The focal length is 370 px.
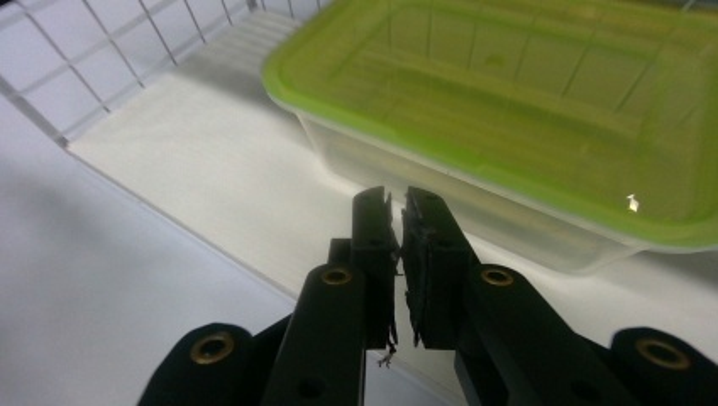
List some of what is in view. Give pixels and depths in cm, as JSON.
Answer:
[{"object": "green-lidded container", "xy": [541, 109], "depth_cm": 18.5}]

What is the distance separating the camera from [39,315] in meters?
0.156

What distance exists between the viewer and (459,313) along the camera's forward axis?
0.075m

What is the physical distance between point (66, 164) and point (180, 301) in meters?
0.120

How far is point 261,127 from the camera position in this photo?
0.630ft

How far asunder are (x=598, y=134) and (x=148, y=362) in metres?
0.220

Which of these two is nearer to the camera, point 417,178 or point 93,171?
point 417,178

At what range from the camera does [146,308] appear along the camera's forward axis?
6.09 inches

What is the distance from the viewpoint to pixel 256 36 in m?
0.243

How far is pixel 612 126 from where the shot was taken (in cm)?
17.5

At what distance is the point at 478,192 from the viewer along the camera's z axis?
12.8 cm

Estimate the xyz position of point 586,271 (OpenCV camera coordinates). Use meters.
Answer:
(0.084, 0.025, 0.134)

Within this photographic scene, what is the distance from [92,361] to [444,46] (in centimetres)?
22.1

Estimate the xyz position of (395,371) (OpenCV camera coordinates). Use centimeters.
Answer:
(1.4, 6.2, 13.5)

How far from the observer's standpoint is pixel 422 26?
0.655 ft

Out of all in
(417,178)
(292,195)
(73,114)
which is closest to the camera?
(417,178)

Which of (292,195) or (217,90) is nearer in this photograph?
(292,195)

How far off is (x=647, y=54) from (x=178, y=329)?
22.7 centimetres
